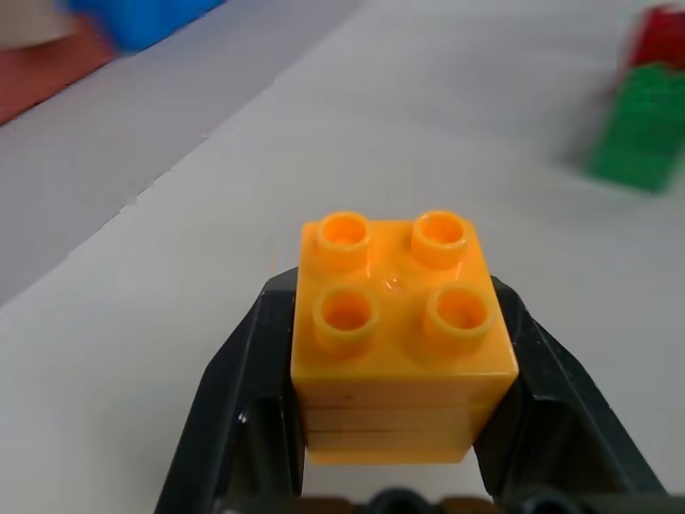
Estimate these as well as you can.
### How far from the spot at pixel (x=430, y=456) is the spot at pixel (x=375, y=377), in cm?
3.0 centimetres

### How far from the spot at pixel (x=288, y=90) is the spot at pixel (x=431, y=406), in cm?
26.2 centimetres

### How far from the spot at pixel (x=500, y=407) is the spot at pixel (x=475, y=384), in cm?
0.8 centimetres

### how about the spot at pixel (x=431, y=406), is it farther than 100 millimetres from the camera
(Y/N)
N

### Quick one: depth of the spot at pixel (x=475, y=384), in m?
0.062 metres

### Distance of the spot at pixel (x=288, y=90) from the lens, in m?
0.283 metres

